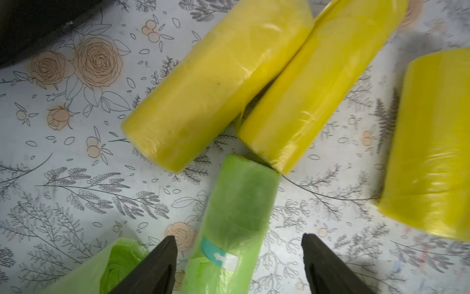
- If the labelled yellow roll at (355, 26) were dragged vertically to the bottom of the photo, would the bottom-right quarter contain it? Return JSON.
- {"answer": "yes"}
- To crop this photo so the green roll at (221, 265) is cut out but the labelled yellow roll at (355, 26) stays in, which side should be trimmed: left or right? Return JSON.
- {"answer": "left"}
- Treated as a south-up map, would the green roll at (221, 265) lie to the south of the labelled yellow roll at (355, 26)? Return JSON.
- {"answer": "no"}
